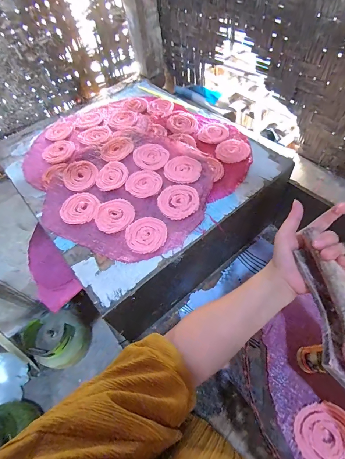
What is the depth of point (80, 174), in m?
0.606
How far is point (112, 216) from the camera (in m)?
0.531
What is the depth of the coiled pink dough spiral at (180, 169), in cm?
58.2
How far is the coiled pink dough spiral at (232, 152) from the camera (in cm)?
61.4
